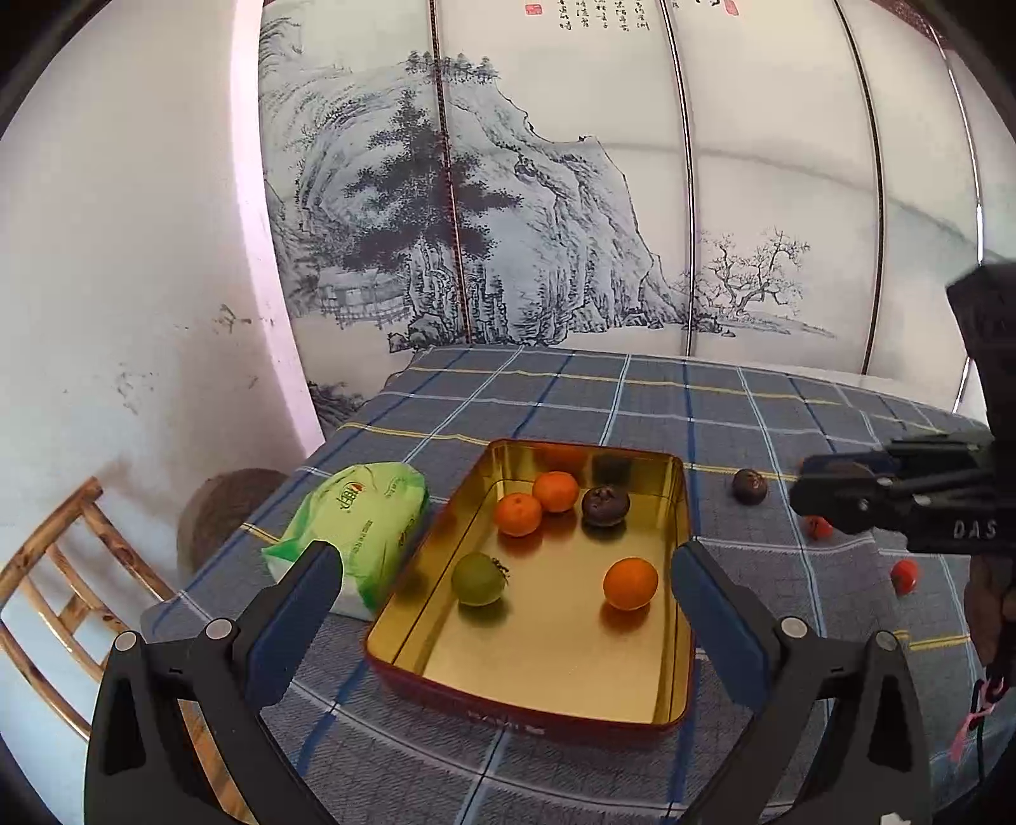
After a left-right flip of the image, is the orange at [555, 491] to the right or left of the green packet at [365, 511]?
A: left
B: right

A

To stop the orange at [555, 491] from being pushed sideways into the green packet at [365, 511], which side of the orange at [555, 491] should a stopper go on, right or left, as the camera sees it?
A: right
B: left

B

